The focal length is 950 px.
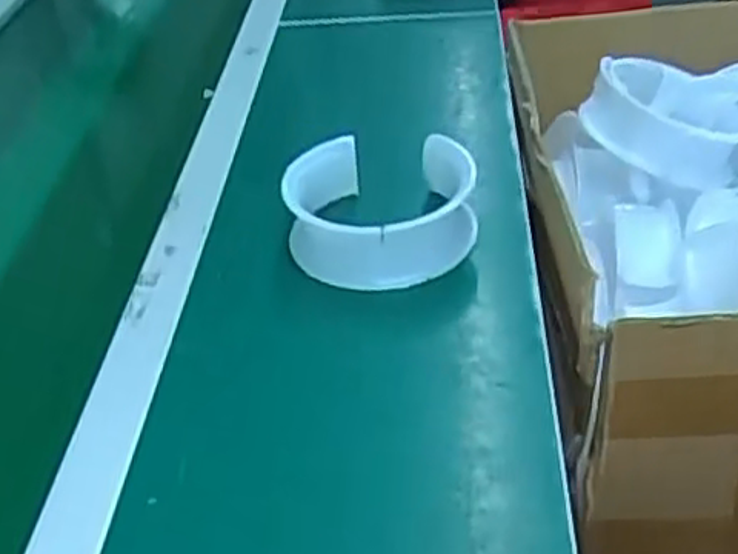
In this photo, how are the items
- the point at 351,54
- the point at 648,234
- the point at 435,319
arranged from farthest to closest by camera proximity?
the point at 351,54 > the point at 648,234 > the point at 435,319

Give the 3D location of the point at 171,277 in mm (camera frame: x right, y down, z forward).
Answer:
(-148, 0, 719)

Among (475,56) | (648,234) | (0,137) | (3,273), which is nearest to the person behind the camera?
(648,234)

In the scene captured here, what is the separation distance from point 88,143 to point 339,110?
62.3cm

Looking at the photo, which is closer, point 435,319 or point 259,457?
point 259,457

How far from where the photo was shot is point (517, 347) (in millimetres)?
613

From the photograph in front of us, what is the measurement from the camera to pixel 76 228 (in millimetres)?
1699

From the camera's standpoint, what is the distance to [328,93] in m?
1.149

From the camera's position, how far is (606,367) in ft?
1.931

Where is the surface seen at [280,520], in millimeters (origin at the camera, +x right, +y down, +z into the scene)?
(-47, 129, 510)

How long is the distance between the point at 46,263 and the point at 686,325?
137.5 cm

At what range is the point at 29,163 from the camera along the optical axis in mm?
1576

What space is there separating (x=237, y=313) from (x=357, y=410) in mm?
113

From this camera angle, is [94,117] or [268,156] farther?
[94,117]

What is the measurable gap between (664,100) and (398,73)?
384mm

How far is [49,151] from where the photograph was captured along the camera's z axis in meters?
1.581

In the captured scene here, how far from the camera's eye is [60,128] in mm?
1551

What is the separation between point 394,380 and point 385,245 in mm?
108

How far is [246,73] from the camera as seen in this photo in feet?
3.252

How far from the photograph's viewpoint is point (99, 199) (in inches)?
66.48

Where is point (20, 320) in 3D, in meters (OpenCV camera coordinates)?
(-0.628, 0.079, 1.743)

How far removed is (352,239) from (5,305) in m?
1.241

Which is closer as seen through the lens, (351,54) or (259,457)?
(259,457)
